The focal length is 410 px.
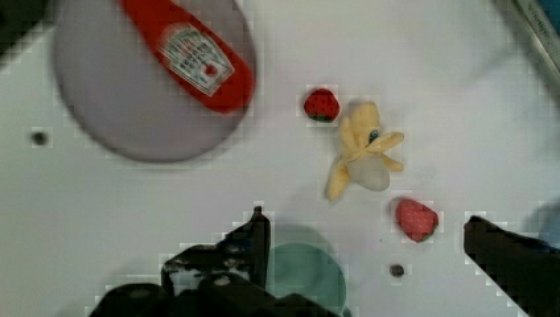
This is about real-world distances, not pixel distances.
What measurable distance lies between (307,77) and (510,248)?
12.26 inches

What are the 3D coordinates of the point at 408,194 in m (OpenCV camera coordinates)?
(0.126, 0.042, 0.418)

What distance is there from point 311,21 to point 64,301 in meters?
0.382

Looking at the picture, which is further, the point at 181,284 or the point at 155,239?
the point at 155,239

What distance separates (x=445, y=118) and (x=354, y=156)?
0.340 ft

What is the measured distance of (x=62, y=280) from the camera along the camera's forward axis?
416 millimetres

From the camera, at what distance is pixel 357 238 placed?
41.7 centimetres

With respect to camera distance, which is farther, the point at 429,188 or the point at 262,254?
the point at 429,188

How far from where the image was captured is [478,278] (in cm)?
41.9

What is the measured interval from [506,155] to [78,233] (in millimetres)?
444

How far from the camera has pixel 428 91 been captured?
0.420 meters

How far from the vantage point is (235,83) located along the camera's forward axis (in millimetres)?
386

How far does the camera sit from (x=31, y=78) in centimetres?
42.0

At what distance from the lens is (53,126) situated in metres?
0.419

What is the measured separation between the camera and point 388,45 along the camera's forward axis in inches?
16.63

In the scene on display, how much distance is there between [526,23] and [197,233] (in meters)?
0.409

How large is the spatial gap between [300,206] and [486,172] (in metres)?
0.194

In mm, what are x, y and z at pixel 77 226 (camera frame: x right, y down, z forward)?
(-213, 74, 416)

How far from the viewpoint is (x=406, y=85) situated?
0.421 metres

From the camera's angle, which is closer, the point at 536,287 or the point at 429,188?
the point at 536,287

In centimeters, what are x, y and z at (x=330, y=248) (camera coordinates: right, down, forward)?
(4.6, 9.7, 41.7)
